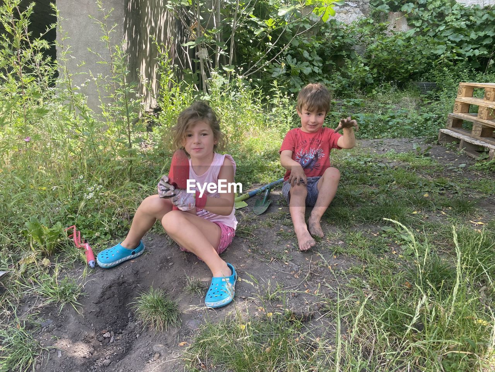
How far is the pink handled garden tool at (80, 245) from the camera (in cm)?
219.1
